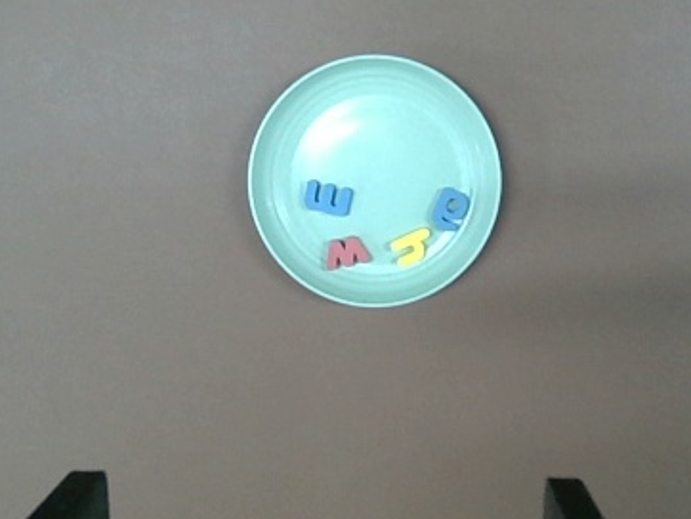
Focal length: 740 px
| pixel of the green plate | <373, 94> |
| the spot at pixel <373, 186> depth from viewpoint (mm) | 601 |
